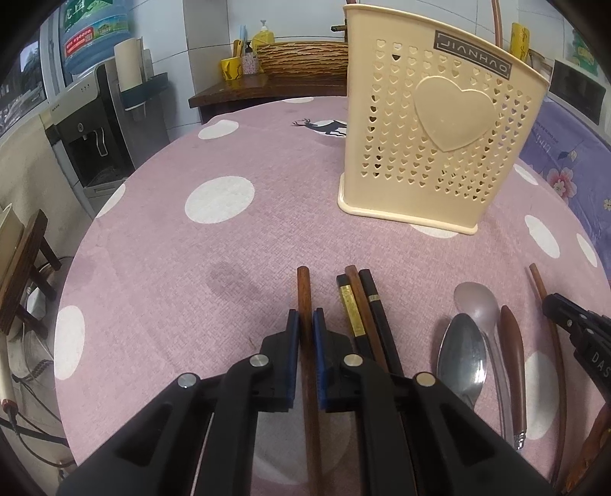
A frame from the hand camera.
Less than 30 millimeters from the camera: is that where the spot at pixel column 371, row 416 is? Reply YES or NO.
NO
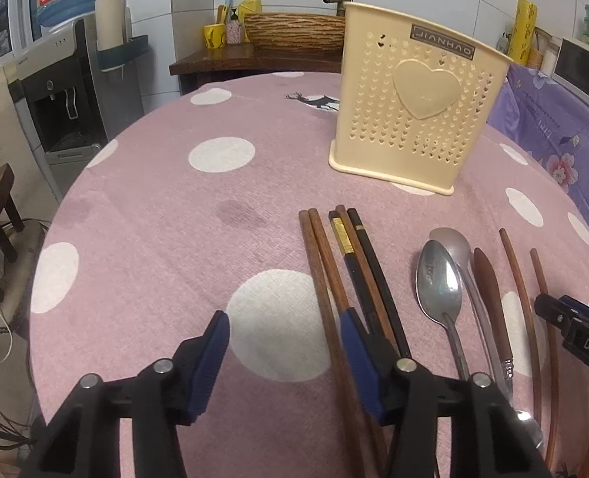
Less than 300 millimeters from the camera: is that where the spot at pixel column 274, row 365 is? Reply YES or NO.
YES
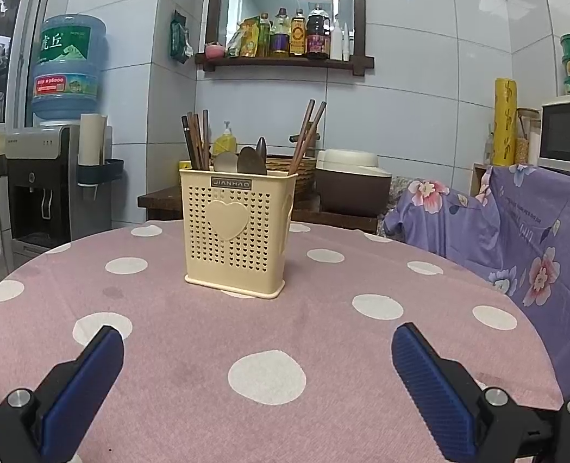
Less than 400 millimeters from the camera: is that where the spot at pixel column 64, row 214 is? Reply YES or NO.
NO
